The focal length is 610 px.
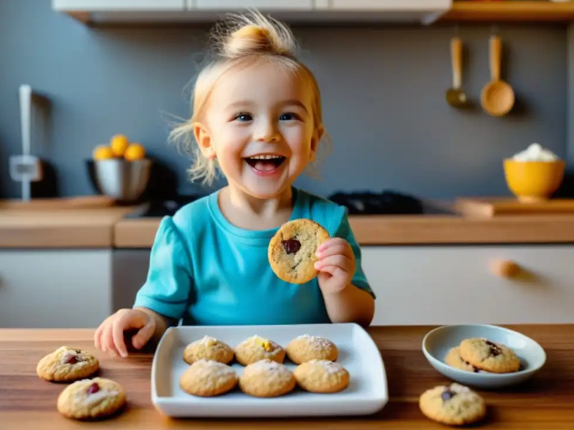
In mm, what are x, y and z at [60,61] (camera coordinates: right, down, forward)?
(-870, -588, 2347)

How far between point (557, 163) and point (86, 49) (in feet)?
5.74

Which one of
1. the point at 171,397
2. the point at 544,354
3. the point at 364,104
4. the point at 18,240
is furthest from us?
the point at 364,104

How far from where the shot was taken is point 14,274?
1.78 metres

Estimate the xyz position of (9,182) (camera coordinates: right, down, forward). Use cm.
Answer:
(-108, -13, 238)

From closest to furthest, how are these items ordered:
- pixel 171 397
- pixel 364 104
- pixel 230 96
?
1. pixel 171 397
2. pixel 230 96
3. pixel 364 104

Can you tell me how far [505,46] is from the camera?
2373mm

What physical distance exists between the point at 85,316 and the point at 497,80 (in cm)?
171

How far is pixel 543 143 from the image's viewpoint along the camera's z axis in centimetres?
241

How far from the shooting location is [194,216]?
1.08 metres

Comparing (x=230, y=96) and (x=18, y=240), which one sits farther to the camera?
(x=18, y=240)

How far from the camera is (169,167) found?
239 centimetres

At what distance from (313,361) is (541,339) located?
380mm

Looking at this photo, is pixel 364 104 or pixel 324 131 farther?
pixel 364 104

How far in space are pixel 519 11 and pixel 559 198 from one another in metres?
0.68

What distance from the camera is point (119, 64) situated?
2.35 metres

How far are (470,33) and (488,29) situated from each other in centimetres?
7

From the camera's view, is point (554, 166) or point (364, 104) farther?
point (364, 104)

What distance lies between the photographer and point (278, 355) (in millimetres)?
765

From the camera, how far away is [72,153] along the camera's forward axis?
236 centimetres

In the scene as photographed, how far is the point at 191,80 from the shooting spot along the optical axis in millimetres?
2342

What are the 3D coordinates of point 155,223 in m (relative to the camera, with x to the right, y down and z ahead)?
(-0.38, 0.02, 1.76)

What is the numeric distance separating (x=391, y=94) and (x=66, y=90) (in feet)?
4.11
